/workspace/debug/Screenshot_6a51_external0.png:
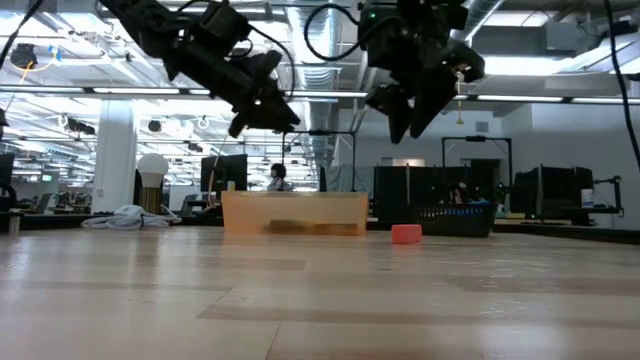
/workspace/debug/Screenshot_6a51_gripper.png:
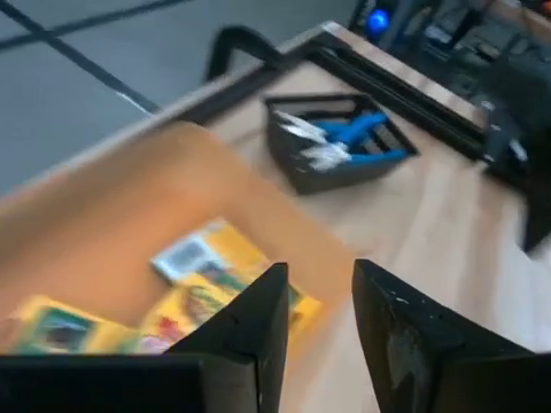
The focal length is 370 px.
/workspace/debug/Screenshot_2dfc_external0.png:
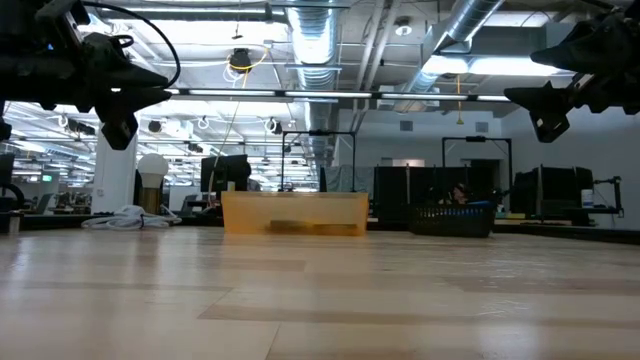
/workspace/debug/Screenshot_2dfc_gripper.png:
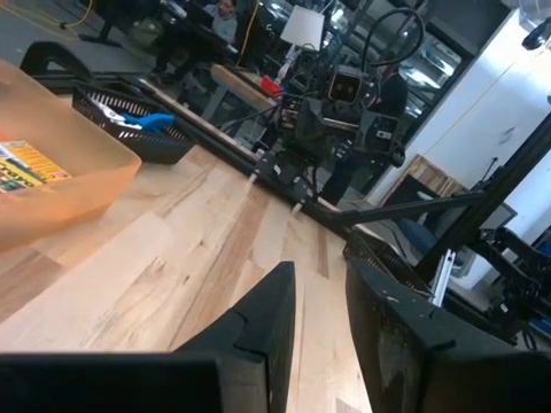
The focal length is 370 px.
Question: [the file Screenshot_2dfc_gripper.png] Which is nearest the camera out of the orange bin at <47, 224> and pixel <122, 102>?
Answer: orange bin at <47, 224>

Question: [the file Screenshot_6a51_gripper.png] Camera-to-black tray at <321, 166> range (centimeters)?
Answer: 37.1

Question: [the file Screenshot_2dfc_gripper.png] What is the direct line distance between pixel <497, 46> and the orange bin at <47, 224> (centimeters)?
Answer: 436.4

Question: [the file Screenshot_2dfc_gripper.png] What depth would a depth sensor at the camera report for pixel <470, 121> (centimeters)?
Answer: 379.6

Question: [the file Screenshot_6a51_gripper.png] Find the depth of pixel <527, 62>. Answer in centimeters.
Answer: 16.0

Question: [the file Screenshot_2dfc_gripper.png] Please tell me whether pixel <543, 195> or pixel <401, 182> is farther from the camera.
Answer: pixel <401, 182>

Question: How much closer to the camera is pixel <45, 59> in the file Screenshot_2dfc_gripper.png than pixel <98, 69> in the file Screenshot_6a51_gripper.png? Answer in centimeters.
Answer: 123.9

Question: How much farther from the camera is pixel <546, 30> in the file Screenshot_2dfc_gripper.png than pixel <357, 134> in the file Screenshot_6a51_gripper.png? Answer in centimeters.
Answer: 299.8

